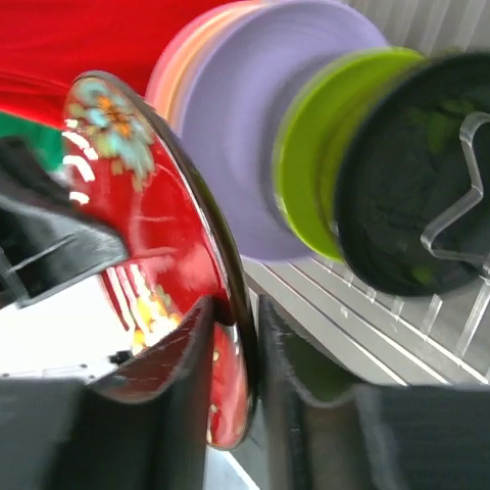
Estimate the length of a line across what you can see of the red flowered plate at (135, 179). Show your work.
Real size ≈ 13.8 cm
Edge pixels: (92, 73), (239, 440)
Size in the image = √((239 - 92)² + (440 - 73)²) = 395 px
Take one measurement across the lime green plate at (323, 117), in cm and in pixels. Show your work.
Real size ≈ 12.6 cm
Edge pixels: (294, 231), (369, 51)
Size in the image = √((369 - 294)² + (231 - 51)²) = 195 px
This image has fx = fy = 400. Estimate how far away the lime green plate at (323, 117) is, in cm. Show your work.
Depth = focal length × real size / size in the image = 400 × 12.6 / 195 = 25.8 cm
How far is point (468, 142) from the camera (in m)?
0.231
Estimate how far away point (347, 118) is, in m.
0.253
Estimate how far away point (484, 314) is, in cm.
29.3
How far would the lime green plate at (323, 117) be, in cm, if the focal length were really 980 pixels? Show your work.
Depth = focal length × real size / size in the image = 980 × 12.6 / 195 = 63.3 cm
